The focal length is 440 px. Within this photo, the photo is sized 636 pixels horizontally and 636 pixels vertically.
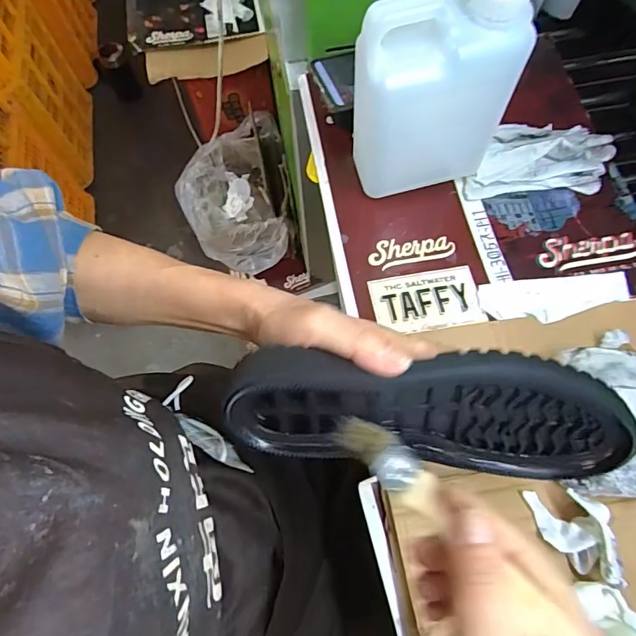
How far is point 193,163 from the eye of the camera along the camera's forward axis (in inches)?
46.12

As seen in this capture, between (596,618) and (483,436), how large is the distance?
0.522ft

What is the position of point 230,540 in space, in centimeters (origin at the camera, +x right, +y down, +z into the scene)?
(-6.6, 16.7, 33.2)

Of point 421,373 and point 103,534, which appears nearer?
point 103,534

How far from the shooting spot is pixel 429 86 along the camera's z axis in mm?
348

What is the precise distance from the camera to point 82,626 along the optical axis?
147 millimetres

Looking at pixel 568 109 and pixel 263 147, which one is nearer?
pixel 568 109

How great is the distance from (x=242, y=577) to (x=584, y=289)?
15.70 inches

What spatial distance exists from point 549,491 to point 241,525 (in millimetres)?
247

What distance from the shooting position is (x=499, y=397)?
0.845 ft

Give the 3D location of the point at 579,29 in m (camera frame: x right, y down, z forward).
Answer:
(0.361, -0.398, 0.612)

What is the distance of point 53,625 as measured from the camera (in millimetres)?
142

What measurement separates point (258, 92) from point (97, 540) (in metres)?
1.317

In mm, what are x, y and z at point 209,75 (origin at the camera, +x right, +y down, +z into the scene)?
(-266, -594, 1088)

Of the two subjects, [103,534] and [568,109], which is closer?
[103,534]

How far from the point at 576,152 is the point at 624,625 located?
0.435m

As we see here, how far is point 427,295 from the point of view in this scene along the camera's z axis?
1.448 feet

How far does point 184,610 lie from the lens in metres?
0.202

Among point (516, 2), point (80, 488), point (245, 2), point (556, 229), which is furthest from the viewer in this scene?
point (245, 2)

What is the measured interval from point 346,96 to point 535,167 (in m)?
0.222

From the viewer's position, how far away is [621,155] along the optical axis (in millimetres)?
557

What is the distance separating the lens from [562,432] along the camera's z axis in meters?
0.270

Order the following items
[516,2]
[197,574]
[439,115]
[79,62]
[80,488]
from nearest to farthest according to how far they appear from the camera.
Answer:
[80,488] → [197,574] → [516,2] → [439,115] → [79,62]
